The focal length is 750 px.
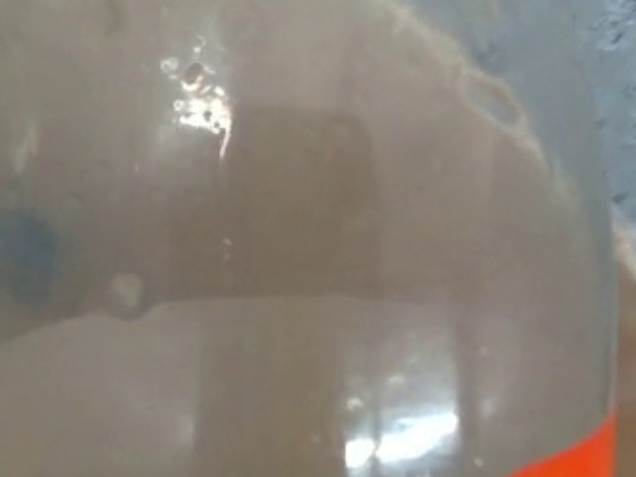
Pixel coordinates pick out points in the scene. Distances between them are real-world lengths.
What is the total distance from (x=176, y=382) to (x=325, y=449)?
1.2 centimetres

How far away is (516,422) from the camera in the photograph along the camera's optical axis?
60mm

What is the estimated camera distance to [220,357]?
0.056 metres

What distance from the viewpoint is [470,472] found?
2.17 inches

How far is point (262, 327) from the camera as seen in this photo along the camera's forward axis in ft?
0.189

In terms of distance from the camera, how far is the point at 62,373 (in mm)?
56

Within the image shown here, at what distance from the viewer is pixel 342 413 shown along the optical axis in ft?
0.178

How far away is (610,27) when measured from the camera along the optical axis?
31.8 centimetres

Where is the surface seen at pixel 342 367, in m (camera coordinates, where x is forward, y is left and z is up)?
(0.056, -0.002, -0.010)

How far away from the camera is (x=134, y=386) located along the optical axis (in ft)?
0.179

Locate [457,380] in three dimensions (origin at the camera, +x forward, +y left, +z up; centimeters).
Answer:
(5.8, -1.1, -1.1)

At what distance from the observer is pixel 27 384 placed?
0.057m

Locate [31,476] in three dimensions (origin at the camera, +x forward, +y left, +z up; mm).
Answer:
(51, 20, -17)

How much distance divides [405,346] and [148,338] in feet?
0.065
